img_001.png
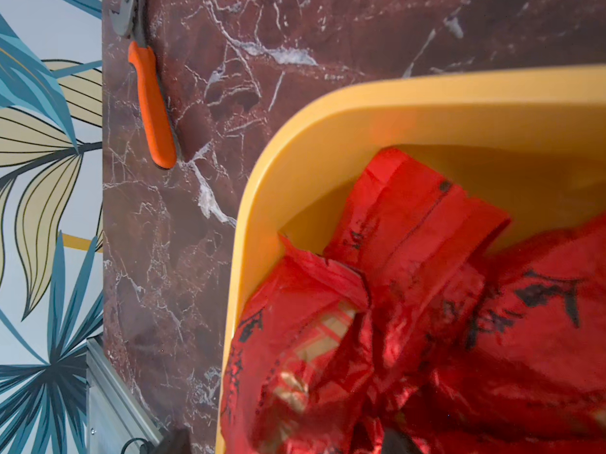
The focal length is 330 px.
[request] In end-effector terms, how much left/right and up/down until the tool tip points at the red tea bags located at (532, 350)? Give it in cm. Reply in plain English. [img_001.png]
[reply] Centering the claw on the red tea bags located at (532, 350) means moving it 6.8 centimeters right and 2.7 centimeters up.
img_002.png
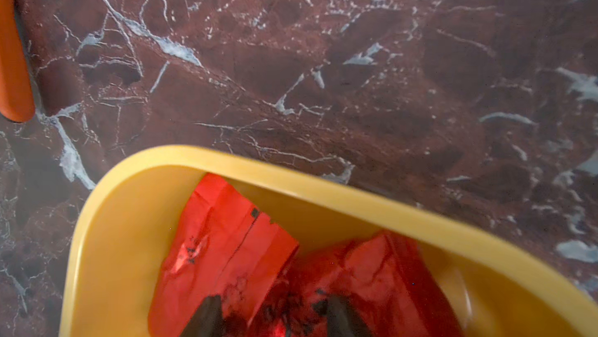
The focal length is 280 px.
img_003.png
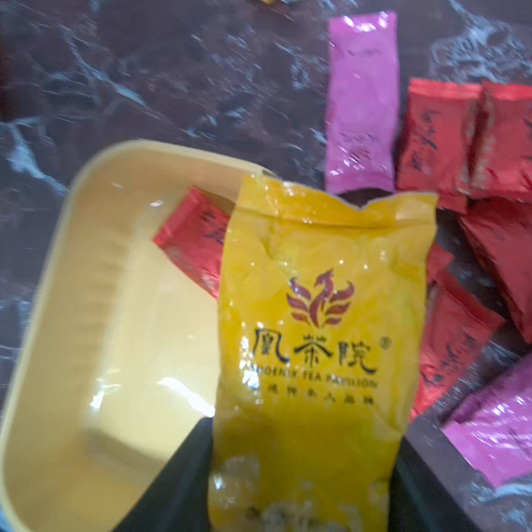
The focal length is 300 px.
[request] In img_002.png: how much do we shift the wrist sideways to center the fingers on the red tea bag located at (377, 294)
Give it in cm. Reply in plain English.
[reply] The lateral move that lines the hand up with the red tea bag located at (377, 294) is 3.6 centimeters right.
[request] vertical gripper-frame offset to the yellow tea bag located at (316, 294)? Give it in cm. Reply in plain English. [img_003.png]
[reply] Relative to where the jaws point in the wrist view, the yellow tea bag located at (316, 294) is 5.0 centimeters up.
